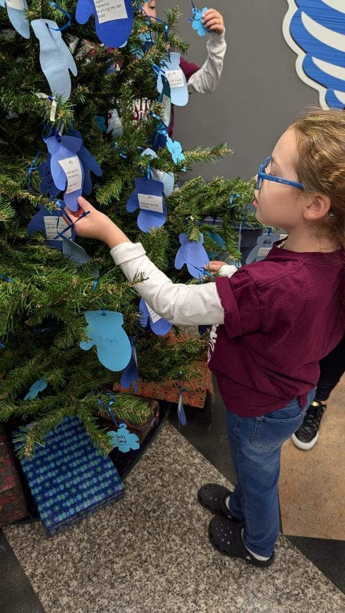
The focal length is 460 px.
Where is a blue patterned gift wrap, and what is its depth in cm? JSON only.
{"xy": [70, 477], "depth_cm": 150.2}
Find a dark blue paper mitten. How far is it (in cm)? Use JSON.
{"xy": [67, 168], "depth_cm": 88.5}
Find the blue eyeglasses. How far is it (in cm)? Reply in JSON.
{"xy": [272, 178], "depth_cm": 93.3}
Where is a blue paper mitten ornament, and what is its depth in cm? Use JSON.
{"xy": [54, 57], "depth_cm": 83.3}
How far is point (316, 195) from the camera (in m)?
0.89
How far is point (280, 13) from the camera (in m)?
2.18
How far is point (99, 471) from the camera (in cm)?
153.7
